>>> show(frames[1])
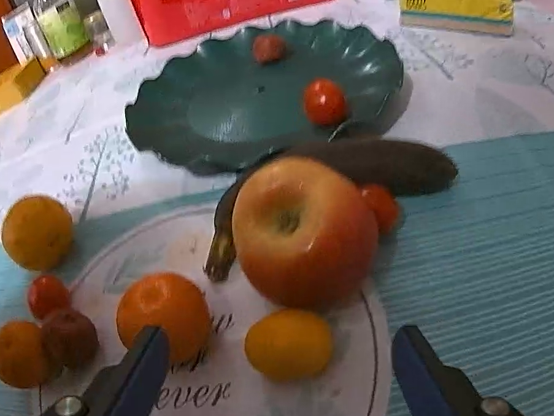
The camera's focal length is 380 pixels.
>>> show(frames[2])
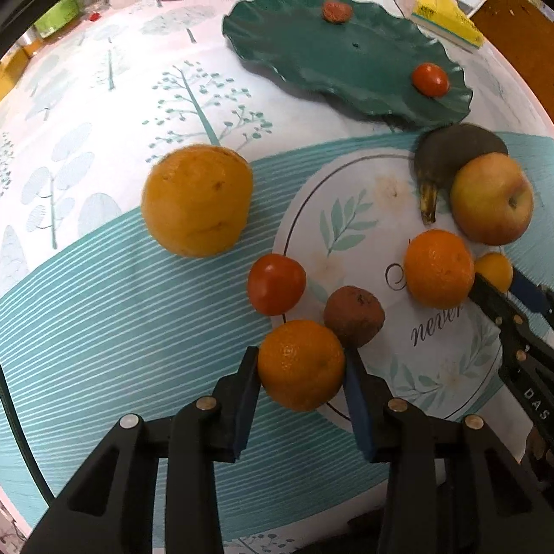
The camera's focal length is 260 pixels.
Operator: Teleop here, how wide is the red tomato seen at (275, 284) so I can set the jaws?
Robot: ~1 in
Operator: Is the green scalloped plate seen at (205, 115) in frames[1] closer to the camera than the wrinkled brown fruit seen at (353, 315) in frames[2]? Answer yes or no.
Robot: no
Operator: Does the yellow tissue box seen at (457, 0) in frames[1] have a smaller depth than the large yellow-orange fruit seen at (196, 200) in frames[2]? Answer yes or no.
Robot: no
